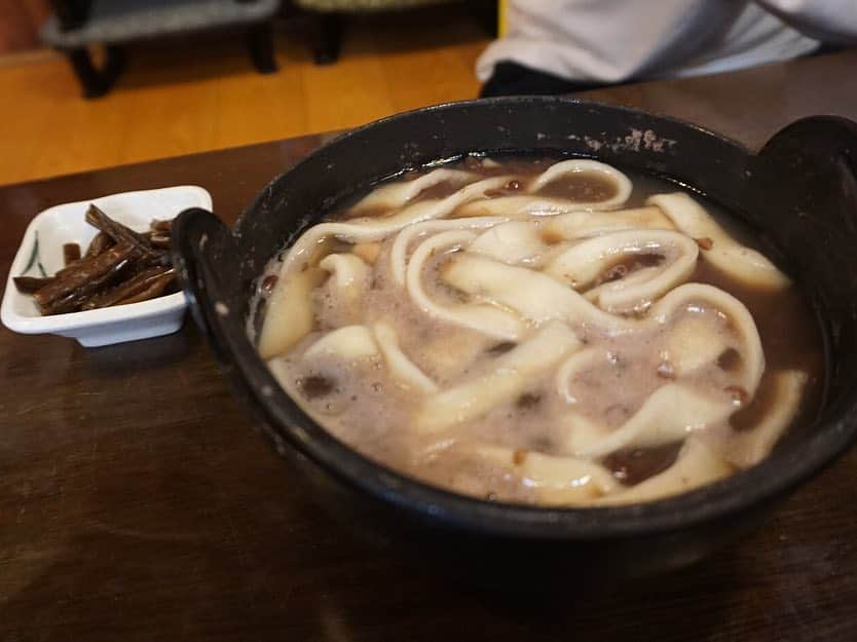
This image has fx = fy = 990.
**Compute the real length of the white ceramic dish. [centimeters] Format: JSON**
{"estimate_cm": 10.0}

**Compute the depth of the white ceramic dish in camera coordinates. [centimeters] Format: JSON**
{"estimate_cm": 43.6}

